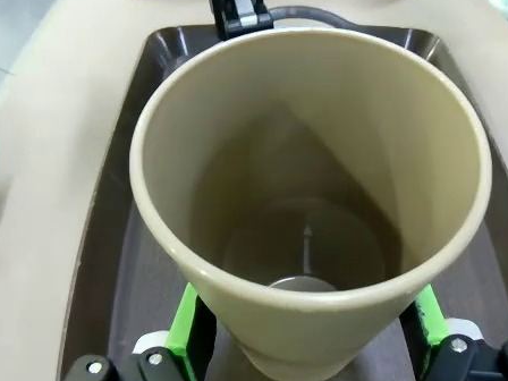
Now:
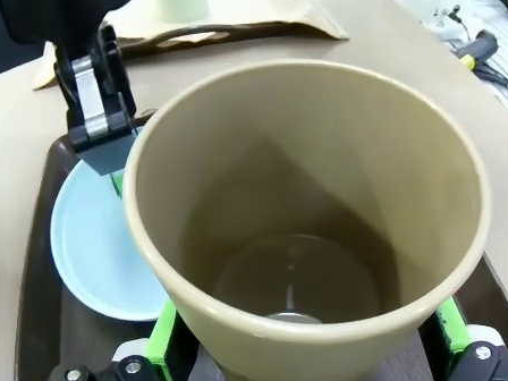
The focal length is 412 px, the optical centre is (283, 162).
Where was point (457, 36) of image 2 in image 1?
out of view
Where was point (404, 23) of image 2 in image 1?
out of view
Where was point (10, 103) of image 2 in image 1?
[106, 4]
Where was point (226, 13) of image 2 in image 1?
out of view
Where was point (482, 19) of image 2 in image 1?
out of view
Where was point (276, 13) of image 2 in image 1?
out of view
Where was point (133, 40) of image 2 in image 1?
out of view
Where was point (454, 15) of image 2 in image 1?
out of view
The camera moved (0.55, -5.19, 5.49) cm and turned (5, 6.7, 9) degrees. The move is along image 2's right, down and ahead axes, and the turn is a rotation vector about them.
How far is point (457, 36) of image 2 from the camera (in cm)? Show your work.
Same point in image 1: out of view, so can't triangulate
Depth by eye ≈ 76.9 cm
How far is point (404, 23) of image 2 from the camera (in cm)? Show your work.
Same point in image 1: out of view, so can't triangulate
Depth by eye ≈ 52.0 cm
